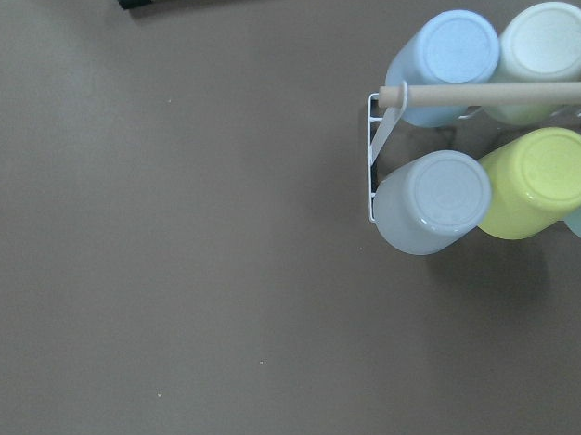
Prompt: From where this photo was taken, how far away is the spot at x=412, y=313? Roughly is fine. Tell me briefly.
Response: Around 43 cm.

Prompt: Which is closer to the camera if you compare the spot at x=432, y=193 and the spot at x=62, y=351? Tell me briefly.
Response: The spot at x=432, y=193 is closest.

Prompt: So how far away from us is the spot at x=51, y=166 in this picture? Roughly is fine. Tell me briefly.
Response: Approximately 47 cm.

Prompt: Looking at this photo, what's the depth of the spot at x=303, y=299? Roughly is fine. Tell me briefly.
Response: Approximately 43 cm.

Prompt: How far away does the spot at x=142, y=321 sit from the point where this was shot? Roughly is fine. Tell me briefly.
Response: About 44 cm.

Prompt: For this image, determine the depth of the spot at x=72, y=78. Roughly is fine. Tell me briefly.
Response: Depth: 48 cm.

